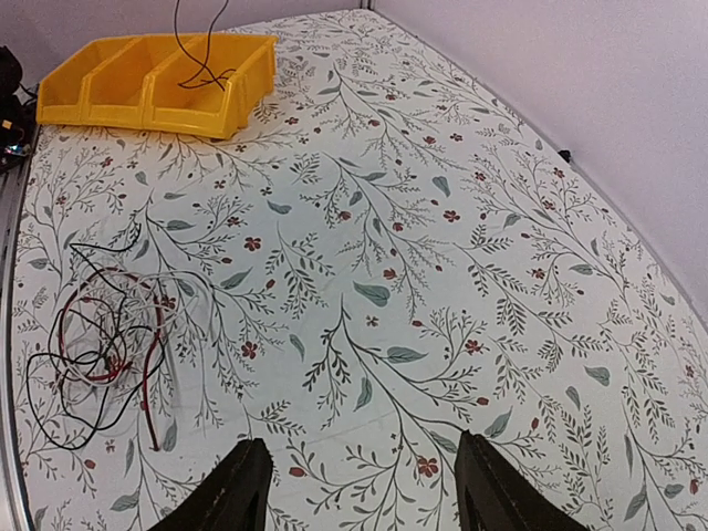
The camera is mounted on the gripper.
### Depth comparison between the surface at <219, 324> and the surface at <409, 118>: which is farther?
the surface at <409, 118>

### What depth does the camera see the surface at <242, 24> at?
27.4 inches

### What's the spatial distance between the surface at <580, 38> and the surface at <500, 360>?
17.1 inches

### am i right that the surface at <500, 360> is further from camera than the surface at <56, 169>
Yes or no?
no

